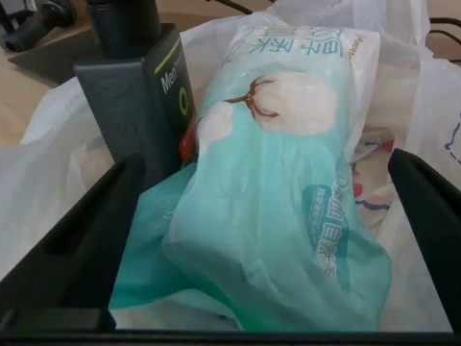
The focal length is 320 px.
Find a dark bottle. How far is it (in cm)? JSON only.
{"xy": [133, 76], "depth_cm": 12.7}
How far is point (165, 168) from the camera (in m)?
0.154
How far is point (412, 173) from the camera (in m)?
0.110
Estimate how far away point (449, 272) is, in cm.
8.7
